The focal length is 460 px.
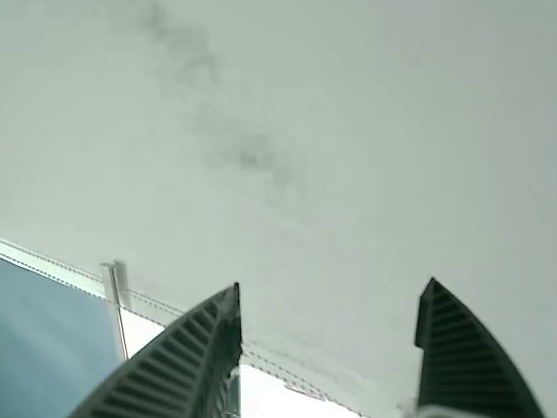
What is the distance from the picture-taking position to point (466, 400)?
0.083m

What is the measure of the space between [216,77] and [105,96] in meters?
0.166

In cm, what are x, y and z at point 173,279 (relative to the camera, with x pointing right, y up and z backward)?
(-14.3, -9.7, -63.7)

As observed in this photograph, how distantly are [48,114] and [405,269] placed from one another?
1.653 feet

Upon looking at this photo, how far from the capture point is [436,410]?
0.080 metres

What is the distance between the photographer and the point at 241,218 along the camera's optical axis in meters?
0.552

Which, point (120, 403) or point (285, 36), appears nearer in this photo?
point (120, 403)

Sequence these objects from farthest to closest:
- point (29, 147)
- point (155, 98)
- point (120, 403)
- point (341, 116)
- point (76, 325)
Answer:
point (76, 325)
point (29, 147)
point (155, 98)
point (341, 116)
point (120, 403)

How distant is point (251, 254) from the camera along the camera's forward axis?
56.4 cm

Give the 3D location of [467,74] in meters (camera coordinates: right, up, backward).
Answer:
(0.164, 0.117, -0.403)

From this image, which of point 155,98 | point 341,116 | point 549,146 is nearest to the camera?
point 549,146

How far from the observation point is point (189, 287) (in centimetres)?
62.9

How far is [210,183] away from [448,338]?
18.61 inches

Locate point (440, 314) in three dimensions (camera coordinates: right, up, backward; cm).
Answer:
(3.8, -2.5, -10.8)

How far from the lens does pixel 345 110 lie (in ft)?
1.501

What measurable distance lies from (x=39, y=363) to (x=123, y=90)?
189.0 cm

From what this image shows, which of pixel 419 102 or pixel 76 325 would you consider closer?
pixel 419 102

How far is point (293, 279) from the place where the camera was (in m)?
0.551

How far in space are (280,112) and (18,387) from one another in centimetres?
229.8

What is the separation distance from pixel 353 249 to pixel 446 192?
11.7 centimetres

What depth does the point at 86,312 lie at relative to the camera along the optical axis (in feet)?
5.808

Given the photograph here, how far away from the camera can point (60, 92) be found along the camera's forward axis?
24.08 inches
